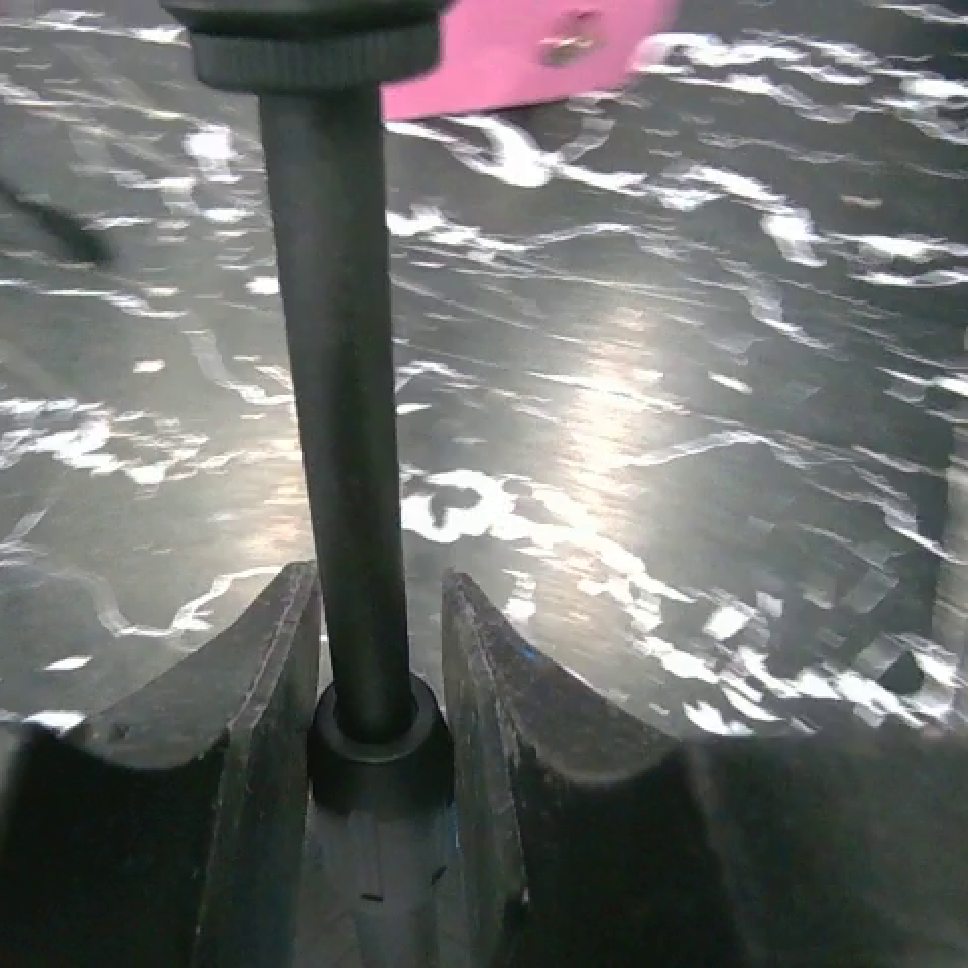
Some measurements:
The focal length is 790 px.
<question>If a grasp were aimed at the exact centre of this view, on which side of the black pole seen at (323,140) would the gripper close, left or right?</question>
<answer>Right.</answer>
<question>From the viewpoint of someone looking out from the camera, is the black pole seen at (323,140) on their left or right?</question>
<answer>Left.</answer>
